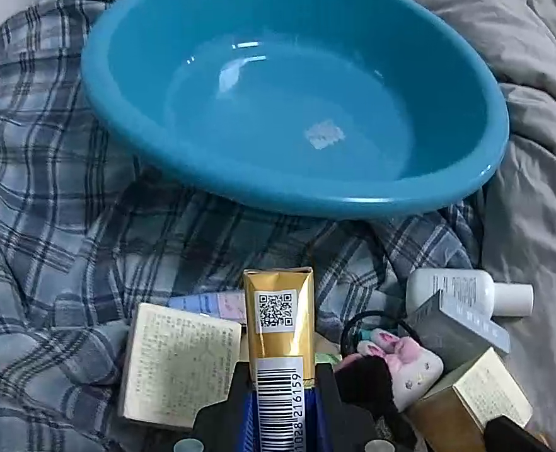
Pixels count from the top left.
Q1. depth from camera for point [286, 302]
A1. 10.5cm.

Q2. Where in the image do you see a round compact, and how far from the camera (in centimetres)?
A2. Round compact not visible.

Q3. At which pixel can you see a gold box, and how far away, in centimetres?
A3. [283, 404], 9.6cm

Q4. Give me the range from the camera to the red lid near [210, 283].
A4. Red lid not visible.

